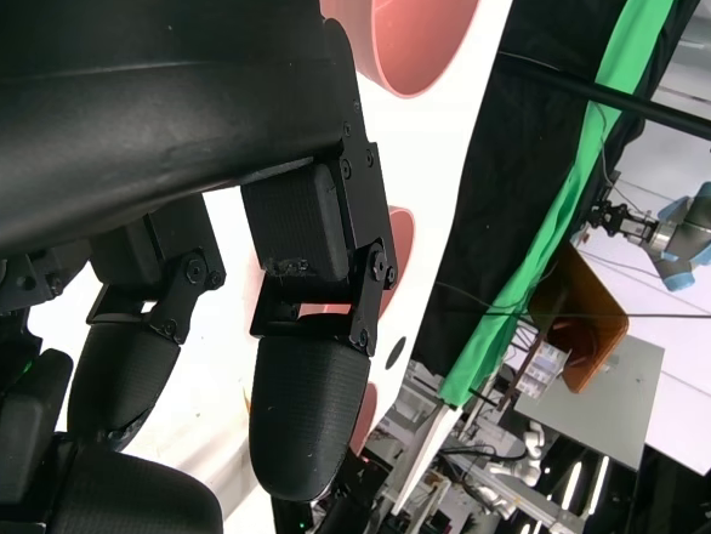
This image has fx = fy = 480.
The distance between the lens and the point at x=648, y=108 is 2.3 feet.
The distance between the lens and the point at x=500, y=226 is 3.0 feet.
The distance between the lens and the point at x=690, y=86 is 5.8 feet.
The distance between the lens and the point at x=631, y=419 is 4.8 feet.
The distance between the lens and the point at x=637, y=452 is 4.5 feet.
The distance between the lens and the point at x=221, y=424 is 1.2 feet.
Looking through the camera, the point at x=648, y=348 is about 5.5 feet away.
